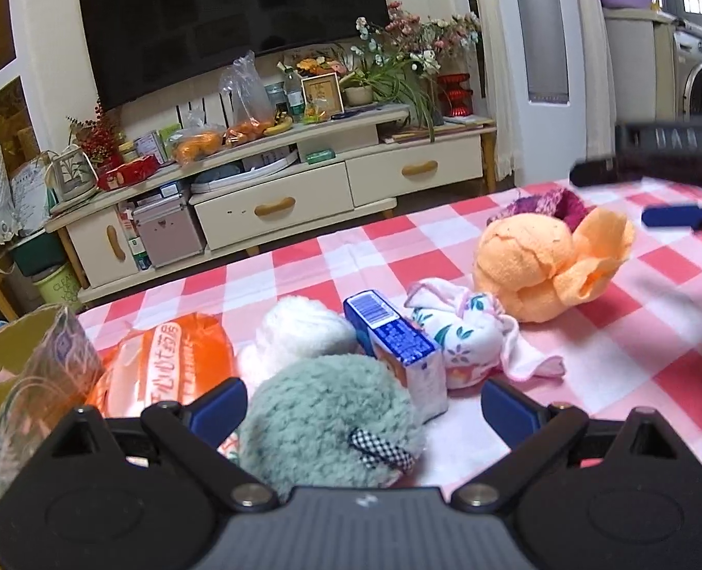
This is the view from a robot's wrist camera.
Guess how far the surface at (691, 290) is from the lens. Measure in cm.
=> 23.1
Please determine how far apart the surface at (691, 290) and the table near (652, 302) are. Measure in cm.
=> 5.3
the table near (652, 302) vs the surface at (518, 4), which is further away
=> surface at (518, 4)
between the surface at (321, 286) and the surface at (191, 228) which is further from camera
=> surface at (191, 228)
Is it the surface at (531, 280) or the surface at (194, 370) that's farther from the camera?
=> surface at (531, 280)
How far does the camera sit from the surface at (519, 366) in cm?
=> 21.2
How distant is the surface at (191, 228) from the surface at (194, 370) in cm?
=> 119.8
